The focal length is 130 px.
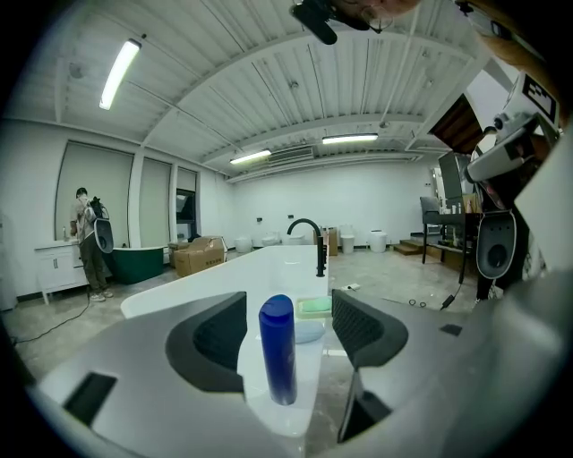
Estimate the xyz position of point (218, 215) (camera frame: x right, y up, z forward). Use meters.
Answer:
(-2.281, 0.430, 4.029)

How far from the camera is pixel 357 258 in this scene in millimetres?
2709

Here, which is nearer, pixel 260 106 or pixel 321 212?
pixel 260 106

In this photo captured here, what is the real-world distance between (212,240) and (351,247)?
3.172 meters

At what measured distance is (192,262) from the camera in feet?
6.132

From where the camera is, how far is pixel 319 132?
2.689m

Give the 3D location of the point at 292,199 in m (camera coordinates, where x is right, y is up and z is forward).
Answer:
(0.091, 0.919, 4.141)

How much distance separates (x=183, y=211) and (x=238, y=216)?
6.158 feet

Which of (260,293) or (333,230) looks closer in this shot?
(260,293)

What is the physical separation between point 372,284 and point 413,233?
301.1cm

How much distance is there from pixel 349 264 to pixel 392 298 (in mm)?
1316

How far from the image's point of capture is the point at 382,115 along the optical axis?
72.63 inches

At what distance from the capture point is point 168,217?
2700 mm

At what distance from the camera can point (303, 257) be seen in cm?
143.7

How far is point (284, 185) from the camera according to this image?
419.8 cm

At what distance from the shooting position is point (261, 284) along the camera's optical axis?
1250 millimetres

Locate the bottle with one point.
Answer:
(278,351)

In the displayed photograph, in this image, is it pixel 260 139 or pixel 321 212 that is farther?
pixel 321 212
